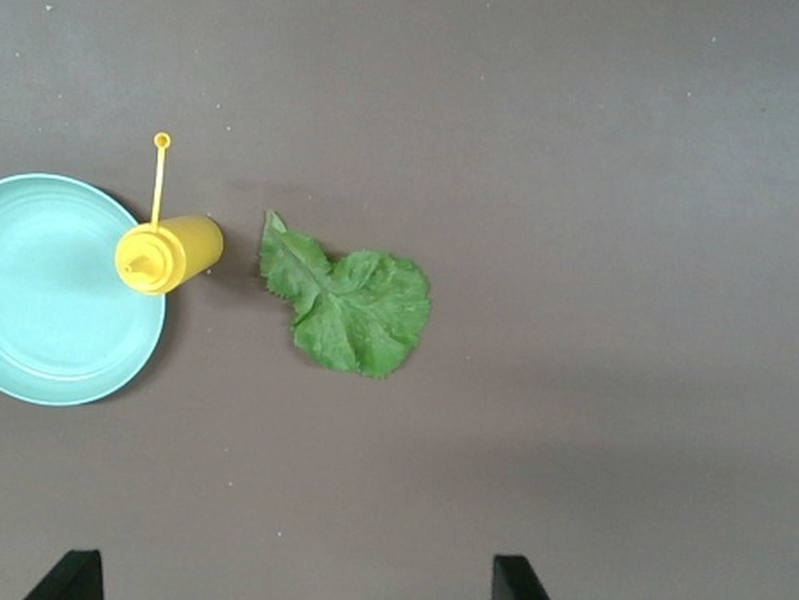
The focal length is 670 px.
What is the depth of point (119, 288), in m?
0.577
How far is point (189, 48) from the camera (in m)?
0.541
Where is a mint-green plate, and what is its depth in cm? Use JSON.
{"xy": [36, 309], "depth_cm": 58.1}
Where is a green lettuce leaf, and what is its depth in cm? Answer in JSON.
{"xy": [364, 304], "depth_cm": 57.6}
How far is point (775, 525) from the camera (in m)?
0.625
